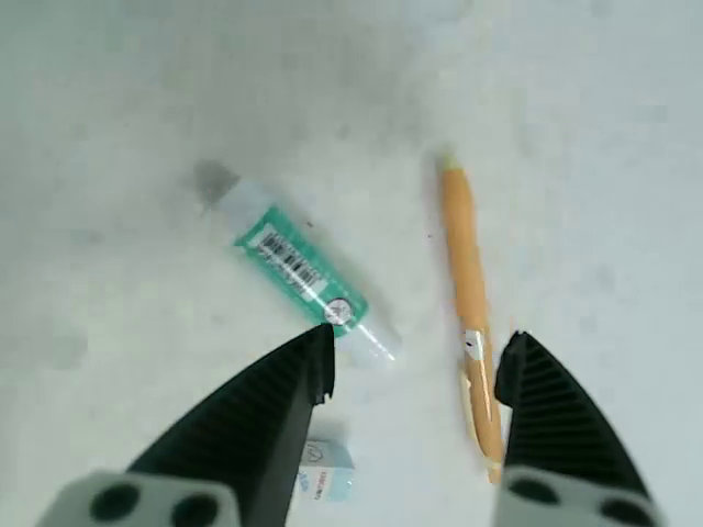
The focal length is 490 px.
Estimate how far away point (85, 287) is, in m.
0.164
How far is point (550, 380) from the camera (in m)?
0.106
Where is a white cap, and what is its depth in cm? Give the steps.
Position in the image: (371, 345)
Endpoints: (354, 362), (390, 328)
Apparent span = √((390 - 354)² + (362 - 328)²) = 50 px
Actual span ≈ 2.0 cm
Distance = focal length × actual span / apparent span = 490 × 2.0 / 50 = 19.6 cm
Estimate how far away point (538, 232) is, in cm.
21.9
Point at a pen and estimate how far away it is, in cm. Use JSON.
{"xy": [457, 202], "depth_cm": 19.7}
